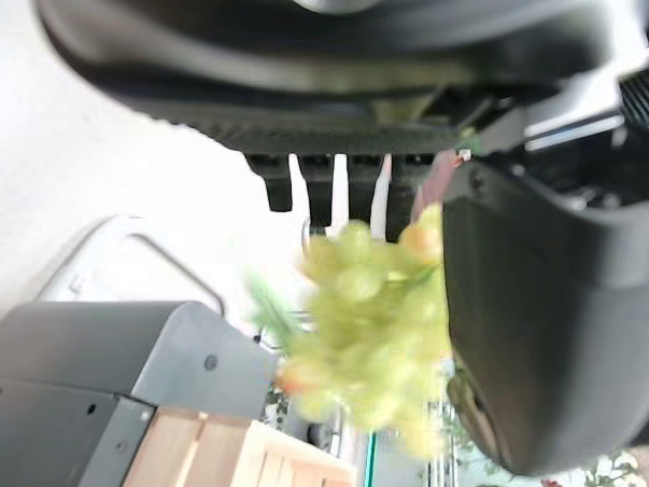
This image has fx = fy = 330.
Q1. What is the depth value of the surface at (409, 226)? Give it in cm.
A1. 15.4 cm from the camera.

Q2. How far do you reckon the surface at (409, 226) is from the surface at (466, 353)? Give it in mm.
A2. About 84 mm apart.

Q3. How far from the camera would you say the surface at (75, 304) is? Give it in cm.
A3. Maybe 47.3 cm.

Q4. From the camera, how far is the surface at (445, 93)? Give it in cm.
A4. I'd estimate 5.2 cm.

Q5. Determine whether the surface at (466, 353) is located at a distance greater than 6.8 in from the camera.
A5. No.

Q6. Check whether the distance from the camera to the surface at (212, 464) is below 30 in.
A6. Yes.

